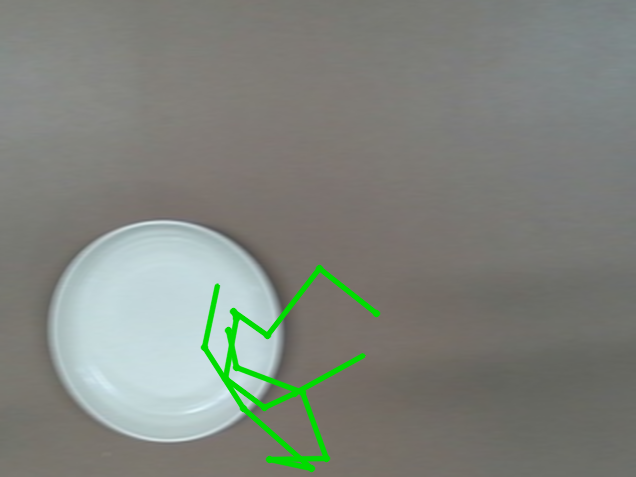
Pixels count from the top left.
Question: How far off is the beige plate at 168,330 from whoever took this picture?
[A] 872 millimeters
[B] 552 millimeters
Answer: B

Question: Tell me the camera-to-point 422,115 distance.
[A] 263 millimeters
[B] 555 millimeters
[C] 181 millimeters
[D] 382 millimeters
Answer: B

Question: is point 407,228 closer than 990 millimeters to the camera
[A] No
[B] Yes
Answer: B

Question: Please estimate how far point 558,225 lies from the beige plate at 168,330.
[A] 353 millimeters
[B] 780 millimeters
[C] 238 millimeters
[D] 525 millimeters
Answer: A

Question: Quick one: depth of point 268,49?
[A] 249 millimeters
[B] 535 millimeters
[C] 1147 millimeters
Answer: B

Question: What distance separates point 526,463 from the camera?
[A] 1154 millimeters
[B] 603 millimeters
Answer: B

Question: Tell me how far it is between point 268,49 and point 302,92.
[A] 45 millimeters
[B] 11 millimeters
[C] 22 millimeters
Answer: A

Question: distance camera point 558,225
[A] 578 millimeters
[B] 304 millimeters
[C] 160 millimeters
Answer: A

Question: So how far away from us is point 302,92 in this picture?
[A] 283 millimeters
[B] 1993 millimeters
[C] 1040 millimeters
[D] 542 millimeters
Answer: D

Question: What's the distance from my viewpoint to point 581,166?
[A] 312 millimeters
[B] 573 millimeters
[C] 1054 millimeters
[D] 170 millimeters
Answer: B

